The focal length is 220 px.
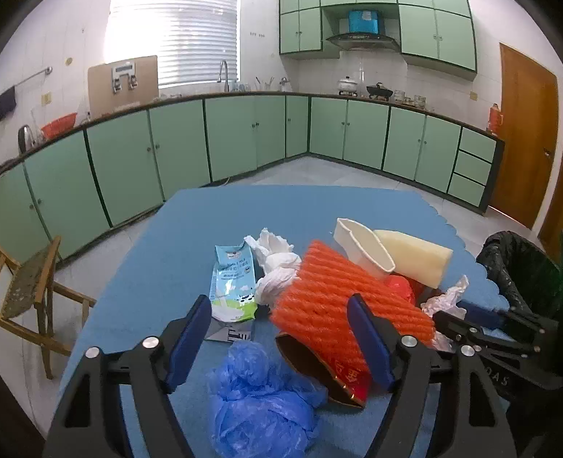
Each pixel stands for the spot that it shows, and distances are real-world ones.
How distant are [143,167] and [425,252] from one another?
1.499m

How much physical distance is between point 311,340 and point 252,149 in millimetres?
1917

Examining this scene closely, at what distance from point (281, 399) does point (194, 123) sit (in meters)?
1.621

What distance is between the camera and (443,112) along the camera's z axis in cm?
164.9

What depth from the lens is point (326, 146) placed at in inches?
91.49

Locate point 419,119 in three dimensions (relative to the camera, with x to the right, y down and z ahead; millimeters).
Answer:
(1230, -992, 1529)

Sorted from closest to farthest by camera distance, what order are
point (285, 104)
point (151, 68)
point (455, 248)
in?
point (455, 248), point (151, 68), point (285, 104)

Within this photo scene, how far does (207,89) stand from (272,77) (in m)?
0.949

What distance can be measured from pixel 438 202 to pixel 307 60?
2.384m

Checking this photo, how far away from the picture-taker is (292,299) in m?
0.115

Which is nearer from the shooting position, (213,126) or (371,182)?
(213,126)

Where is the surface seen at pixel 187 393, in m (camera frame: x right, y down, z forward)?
(-0.076, 0.132, 0.131)

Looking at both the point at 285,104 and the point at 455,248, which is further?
the point at 285,104

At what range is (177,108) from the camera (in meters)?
1.204

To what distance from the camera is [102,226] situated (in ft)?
3.547

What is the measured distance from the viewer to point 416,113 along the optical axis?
152.3cm

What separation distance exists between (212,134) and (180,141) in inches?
10.64

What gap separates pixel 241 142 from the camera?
1737mm

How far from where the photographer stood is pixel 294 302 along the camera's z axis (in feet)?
0.374

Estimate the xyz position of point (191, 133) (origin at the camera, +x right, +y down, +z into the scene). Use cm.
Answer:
(-62.6, -67.3, 137.0)

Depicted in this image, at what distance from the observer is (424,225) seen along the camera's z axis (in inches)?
13.52

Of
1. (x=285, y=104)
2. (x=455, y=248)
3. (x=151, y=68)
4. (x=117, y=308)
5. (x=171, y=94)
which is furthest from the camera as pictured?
(x=285, y=104)

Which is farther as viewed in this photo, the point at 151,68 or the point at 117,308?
the point at 151,68
